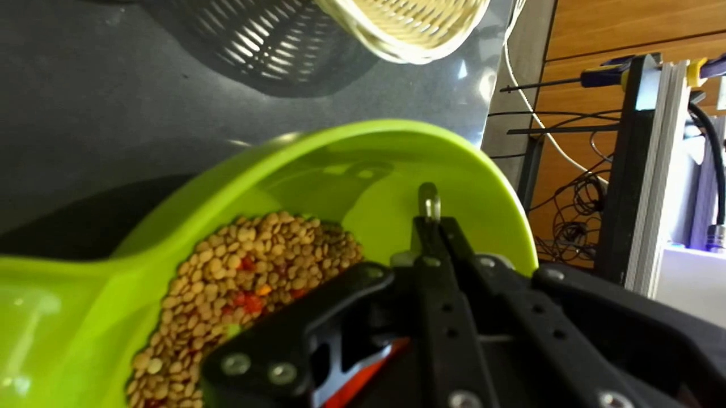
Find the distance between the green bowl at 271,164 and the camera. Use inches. 4.1
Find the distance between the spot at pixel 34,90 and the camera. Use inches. 5.3
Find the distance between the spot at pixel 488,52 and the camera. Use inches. 11.7
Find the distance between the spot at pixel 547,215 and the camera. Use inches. 66.2
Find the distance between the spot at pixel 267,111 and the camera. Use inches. 7.5
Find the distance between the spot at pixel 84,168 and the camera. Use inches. 5.7
